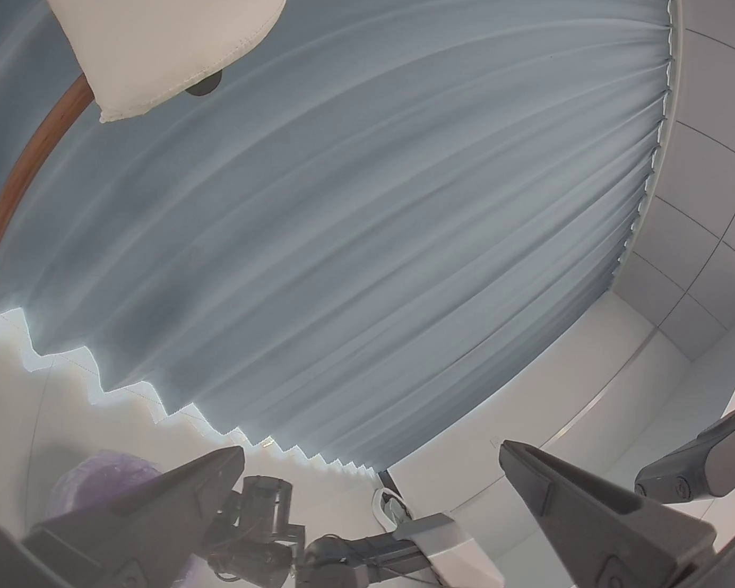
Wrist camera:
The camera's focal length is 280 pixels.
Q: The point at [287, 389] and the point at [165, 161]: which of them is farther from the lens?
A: The point at [287, 389] is further.
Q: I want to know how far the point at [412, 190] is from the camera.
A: It's 0.66 m away.
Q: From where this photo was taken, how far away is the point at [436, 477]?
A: Maybe 1.80 m.
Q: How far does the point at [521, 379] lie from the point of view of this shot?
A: It's 1.94 m away.
